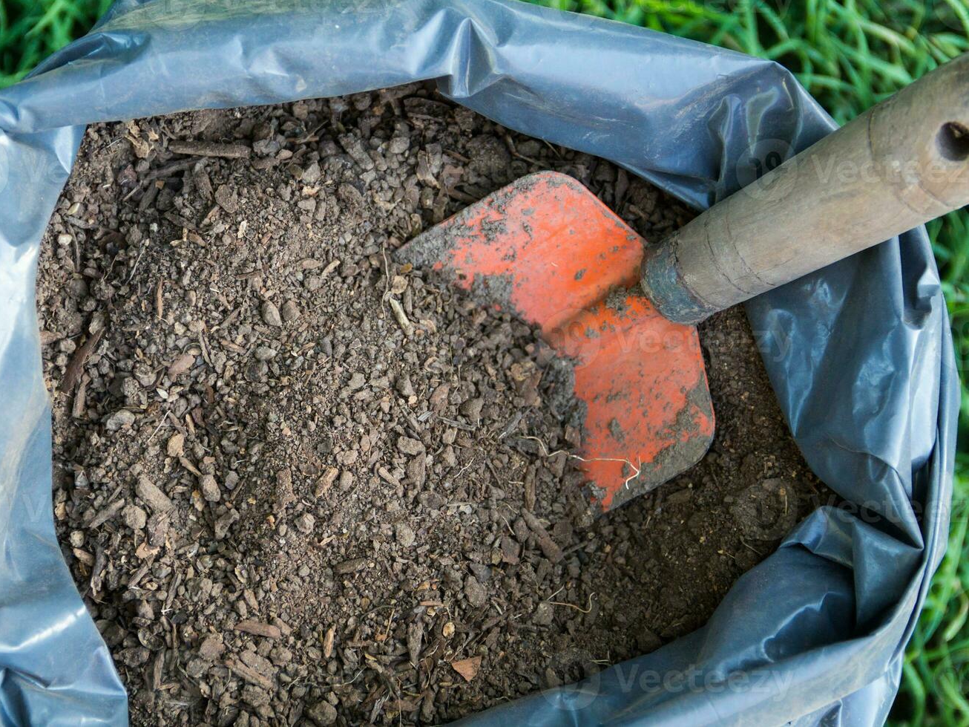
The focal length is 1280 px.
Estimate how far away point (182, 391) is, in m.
0.391
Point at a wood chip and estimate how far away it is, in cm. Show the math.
Position in the image: (211, 149)
Edges: (170, 147), (251, 152)
Apparent size = √((251 − 170)² + (152 − 147)²) = 81 px
True size ≈ 2.5 cm
Depth = focal length × true size / apparent size = 1280 × 2.5 / 81 = 39.5 cm
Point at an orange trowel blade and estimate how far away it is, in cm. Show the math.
Position in the image: (584, 322)
Edges: (493, 194), (688, 466)
Apparent size = √((688 − 493)² + (466 − 194)²) = 335 px
True size ≈ 10.7 cm
Depth = focal length × true size / apparent size = 1280 × 10.7 / 335 = 40.9 cm
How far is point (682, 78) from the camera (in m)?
0.372
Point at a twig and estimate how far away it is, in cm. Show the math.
Position in the image: (588, 460)
Edges: (519, 437), (639, 471)
Apparent size = √((639 − 519)² + (471 − 437)²) = 125 px
True size ≈ 4.0 cm
Depth = focal length × true size / apparent size = 1280 × 4.0 / 125 = 41.0 cm
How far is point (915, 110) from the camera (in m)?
0.312
